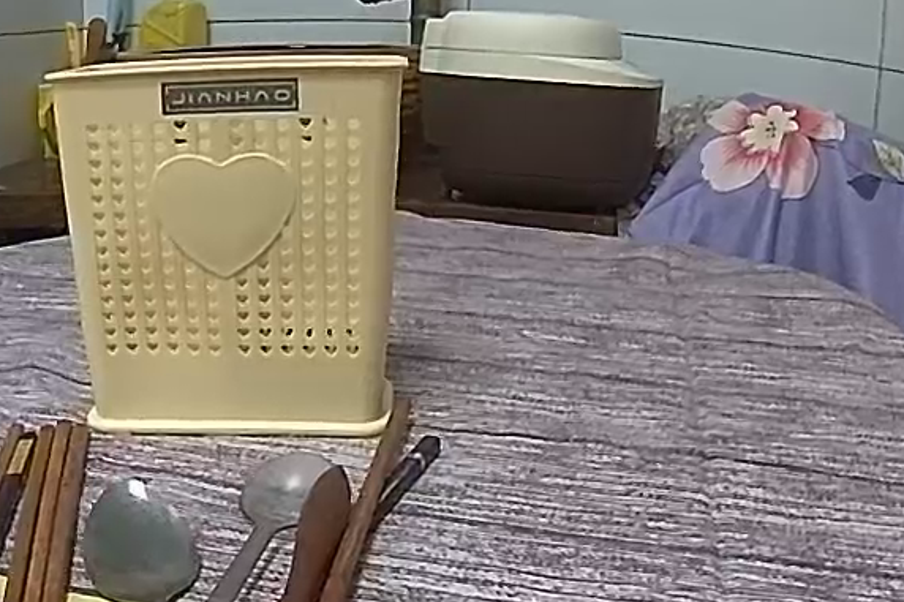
### Swinging the camera to the left, is the cream perforated utensil holder at column 233, row 261 lost from view later or earlier than the middle of the current shot?
later

### If I flick the cream perforated utensil holder at column 233, row 261 sideways toward whichever left-or-right border of the image is farthest, does it go right or left?
right

